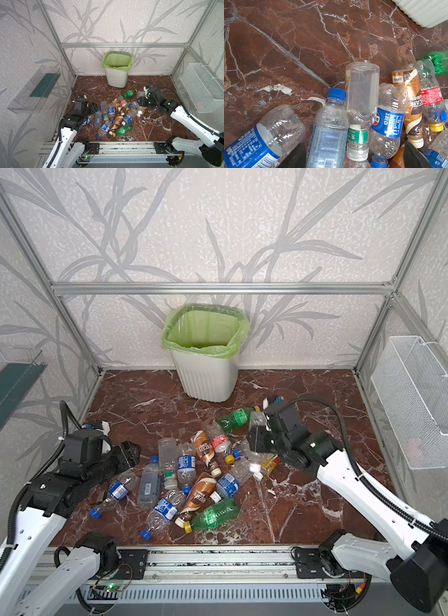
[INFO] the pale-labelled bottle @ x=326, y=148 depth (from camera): 22.3 centimetres
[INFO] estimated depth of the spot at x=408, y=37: 37.2 centimetres
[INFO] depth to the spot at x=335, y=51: 30.7 centimetres
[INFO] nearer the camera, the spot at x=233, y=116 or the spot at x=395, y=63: the spot at x=233, y=116
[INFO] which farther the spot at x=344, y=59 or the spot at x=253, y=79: the spot at x=344, y=59
